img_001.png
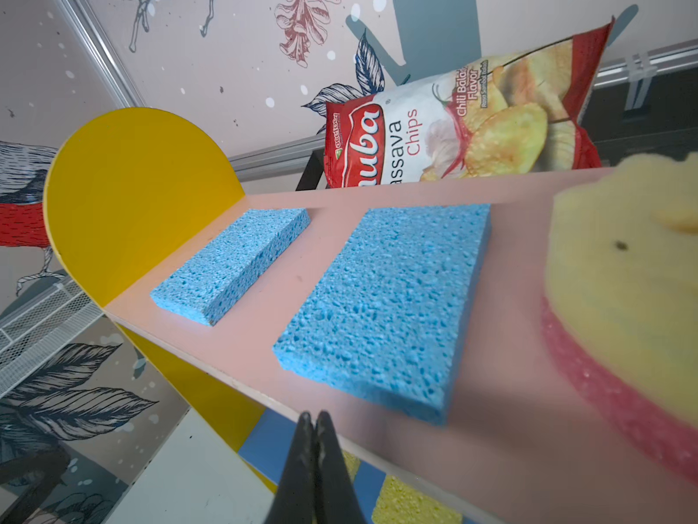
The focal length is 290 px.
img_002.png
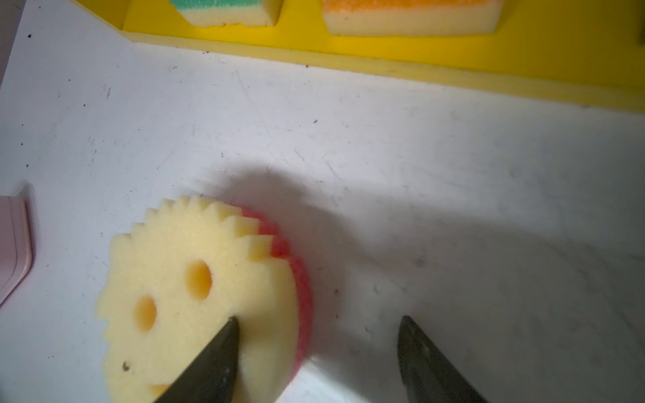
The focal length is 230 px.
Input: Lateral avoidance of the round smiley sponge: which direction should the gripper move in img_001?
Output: left
